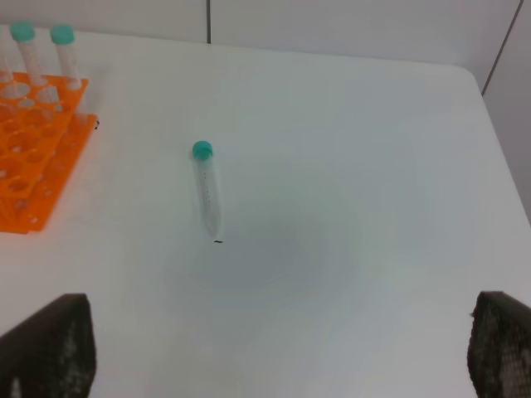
**Question:** Which way should the end effector shift to line up with the test tube rack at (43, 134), left or right?
**Answer:** left

**Question:** How much does the wrist need to advance for the fingertips to be even with the test tube rack in metres? Round it.
**Answer:** 0.37 m

